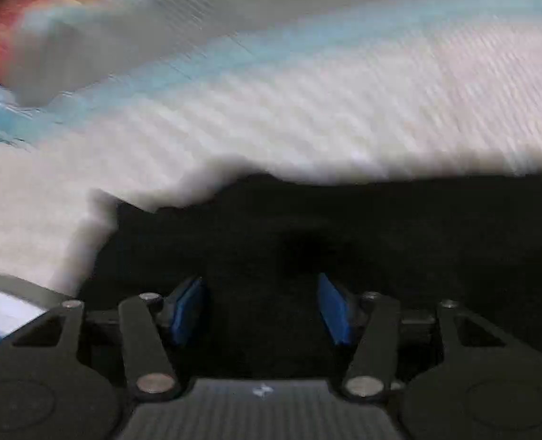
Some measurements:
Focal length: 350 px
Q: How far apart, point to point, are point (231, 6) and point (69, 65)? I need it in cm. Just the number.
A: 37.9
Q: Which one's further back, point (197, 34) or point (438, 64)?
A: point (197, 34)
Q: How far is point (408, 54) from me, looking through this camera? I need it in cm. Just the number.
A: 27.2
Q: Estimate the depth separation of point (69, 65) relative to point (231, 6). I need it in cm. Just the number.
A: 11.5
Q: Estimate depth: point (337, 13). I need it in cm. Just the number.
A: 37.7
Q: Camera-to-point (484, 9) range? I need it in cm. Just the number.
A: 26.5
